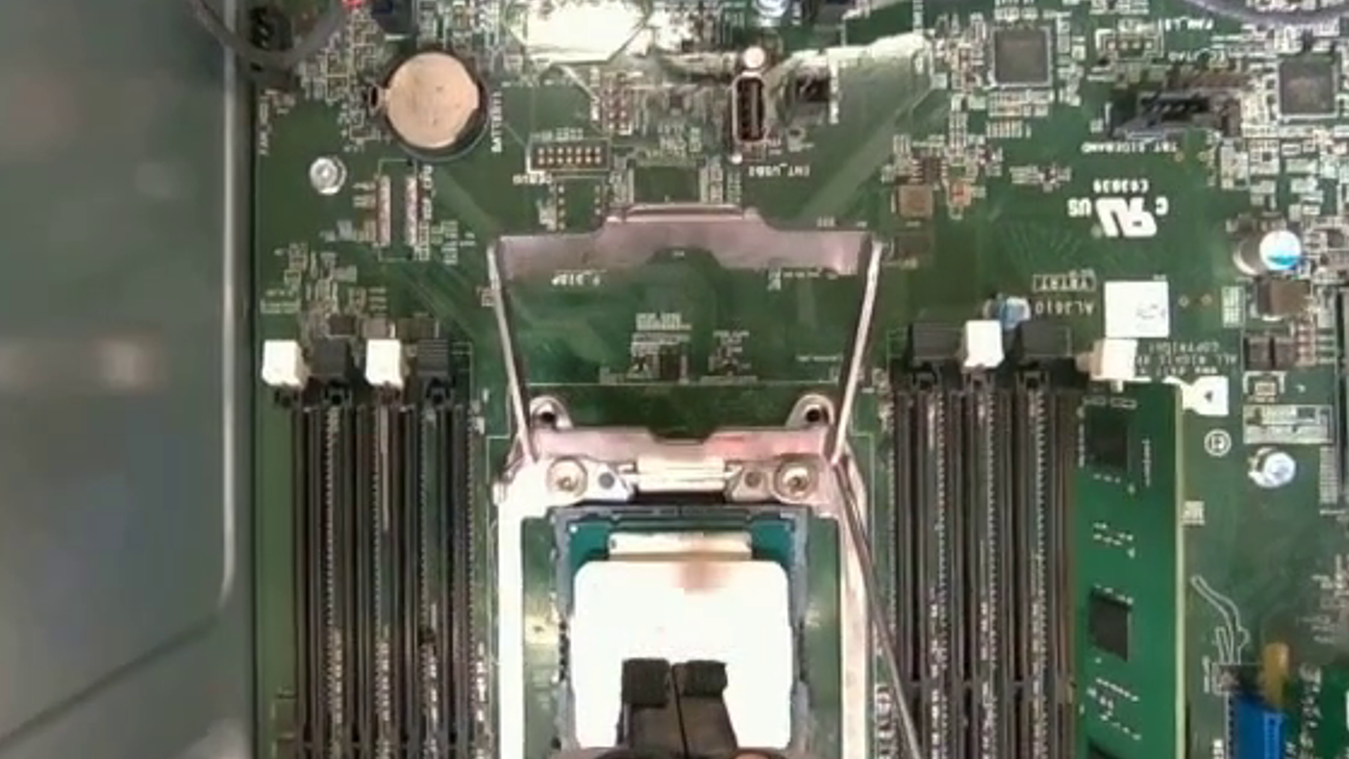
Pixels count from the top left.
**If an object sitting exactly at the photo's centre swapped places with the green memory module, which way would that object move, left or right?**
right

**Once the picture is rotated 180 degrees, which would have the larger top-origin y pixel value, the round coin battery at (437, 102) or the green memory module?**
the round coin battery

**If a flashlight at the green memory module were aimed straight at the round coin battery at (437, 102), which way across the photo would its beam point, left or right?**
left

**After mirroring the image left-to-right, which would appear higher, the round coin battery at (437, 102) or the green memory module?**
the round coin battery

**Because of the round coin battery at (437, 102), which side of the frame is the risky lane, left or right?**
left

